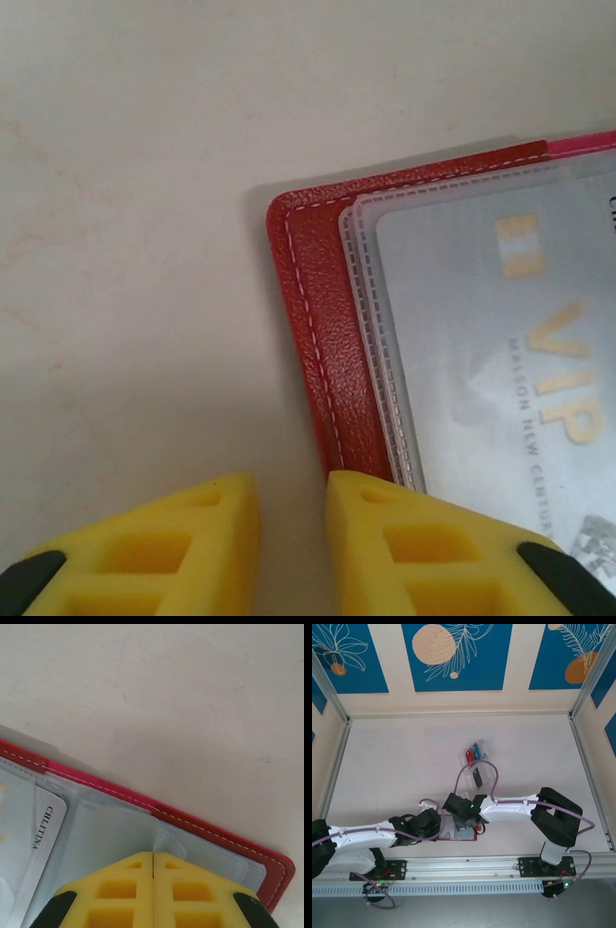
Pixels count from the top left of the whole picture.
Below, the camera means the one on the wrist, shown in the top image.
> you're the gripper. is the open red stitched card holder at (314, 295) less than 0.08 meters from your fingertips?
yes
